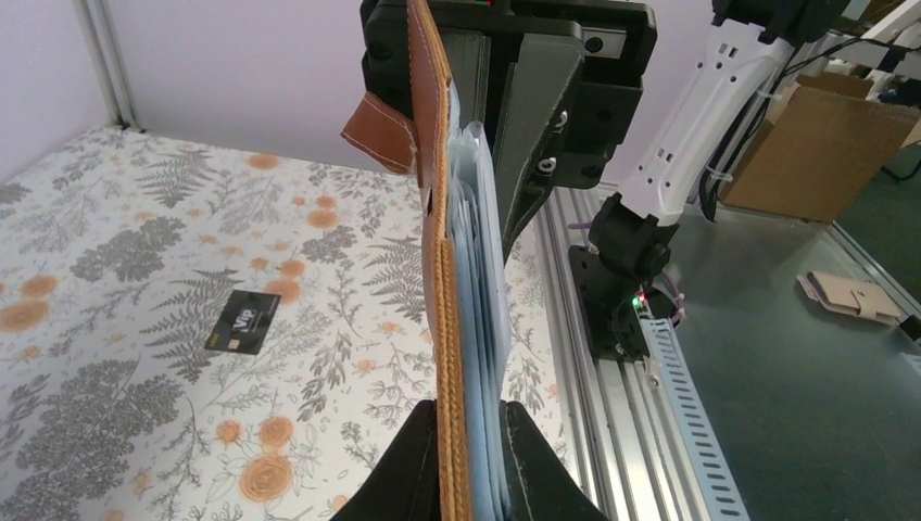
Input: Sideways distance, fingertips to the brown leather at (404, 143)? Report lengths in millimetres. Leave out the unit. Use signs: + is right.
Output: -24
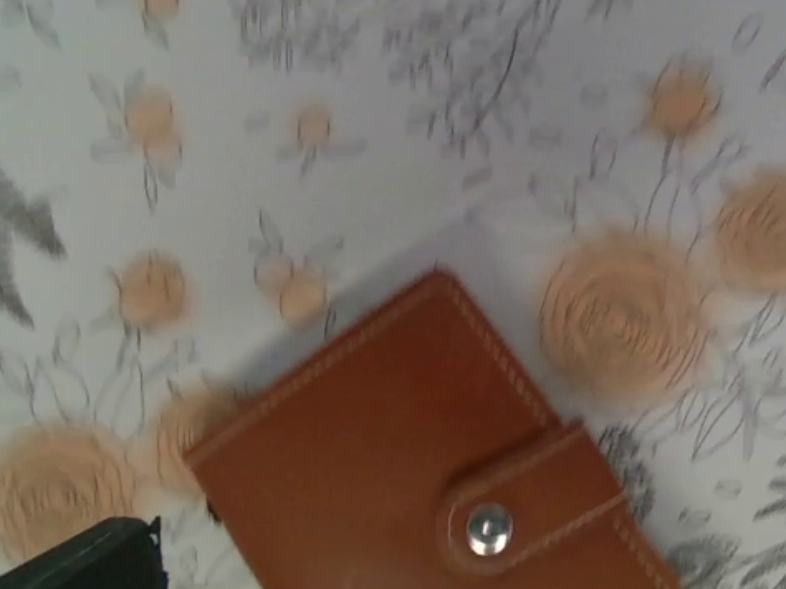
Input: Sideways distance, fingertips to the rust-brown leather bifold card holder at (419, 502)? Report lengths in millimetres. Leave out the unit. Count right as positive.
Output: -18
